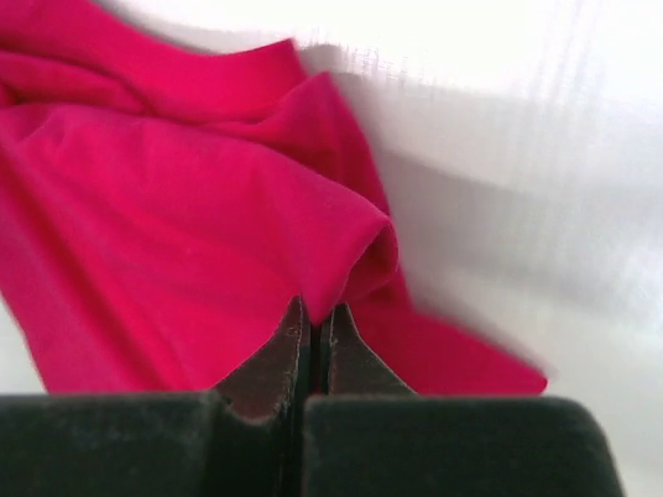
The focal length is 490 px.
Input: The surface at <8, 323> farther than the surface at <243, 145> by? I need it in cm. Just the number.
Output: 14.7
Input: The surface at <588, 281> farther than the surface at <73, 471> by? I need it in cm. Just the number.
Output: 13.3
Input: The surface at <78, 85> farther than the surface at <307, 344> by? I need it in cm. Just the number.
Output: 8.8
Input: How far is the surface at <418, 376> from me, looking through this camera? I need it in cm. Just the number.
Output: 18.2
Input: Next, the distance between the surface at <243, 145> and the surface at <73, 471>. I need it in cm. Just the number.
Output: 14.4
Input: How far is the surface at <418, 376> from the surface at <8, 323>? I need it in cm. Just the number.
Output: 27.5
